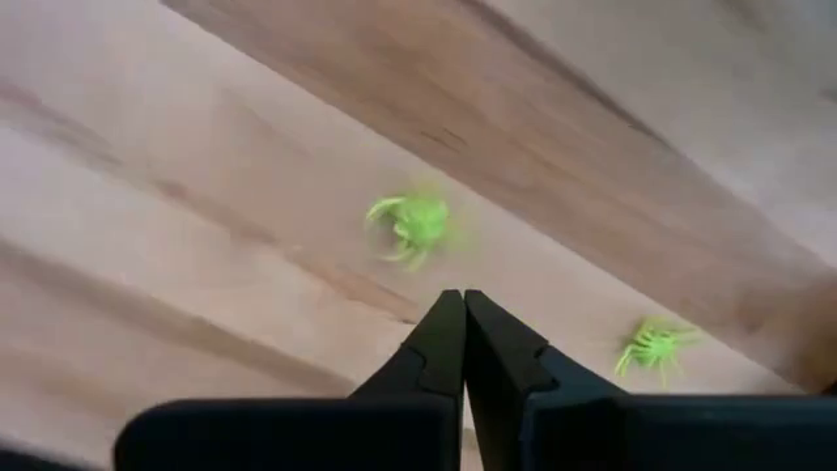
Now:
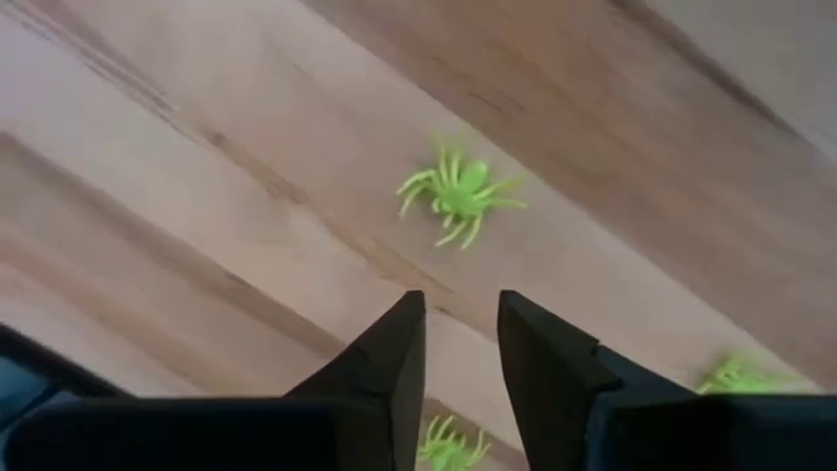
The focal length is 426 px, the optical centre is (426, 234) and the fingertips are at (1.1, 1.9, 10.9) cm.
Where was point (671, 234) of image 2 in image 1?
[590, 230]
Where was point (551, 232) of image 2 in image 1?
[496, 240]
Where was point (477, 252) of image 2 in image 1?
[436, 264]
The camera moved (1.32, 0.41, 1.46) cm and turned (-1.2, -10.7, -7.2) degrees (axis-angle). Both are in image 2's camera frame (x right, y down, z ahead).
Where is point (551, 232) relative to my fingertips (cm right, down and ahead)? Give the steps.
Match in image 1: (496, 240)
Lens distortion: small
Without the rotation = (496, 240) rotated by (1.2, 10.7, 7.2) degrees = (580, 245)
Parallax in x = 580 - 551 = 29 px
Pixels from centre = 580 - 426 = 154 px
Depth = (focal length * move right - pixels from centre * move ahead) / parallax = (426 * 1.32 - 154 * 1.46) / 29 = (562.32 - 224.84) / 29 = 337.48 / 29 = 11.6 cm
Right of the camera = (x - centre x) * depth / focal length = (551 - 426) * 11.6 / 426 = 3.4 cm
Down from the camera = (y - centre y) * depth / focal length = (232 - 234) * 11.6 / 426 = -0.1 cm
Offset = (right, down, depth) - fingertips = (3.4, -0.1, 11.6) - (1.1, 1.9, 10.9) = (2.3, -2.0, 0.7) cm
Between the fingers? maybe
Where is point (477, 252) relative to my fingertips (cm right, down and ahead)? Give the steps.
Match in image 1: (436, 264)
Lens distortion: small
Without the rotation = (436, 264) rotated by (1.2, 10.7, 7.2) degrees = (513, 262)
Parallax in x = 513 - 477 = 36 px
Pixels from centre = 513 - 426 = 87 px
Depth = (focal length * move right - pixels from centre * move ahead) / parallax = (426 * 1.32 - 87 * 1.46) / 36 = (562.32 - 127.02) / 36 = 435.3 / 36 = 12.1 cm
Right of the camera = (x - centre x) * depth / focal length = (477 - 426) * 12.1 / 426 = 1.4 cm
Down from the camera = (y - centre y) * depth / focal length = (252 - 234) * 12.1 / 426 = 0.5 cm
Offset = (right, down, depth) - fingertips = (1.4, 0.5, 12.1) - (1.1, 1.9, 10.9) = (0.3, -1.4, 1.2) cm
Between the fingers? no
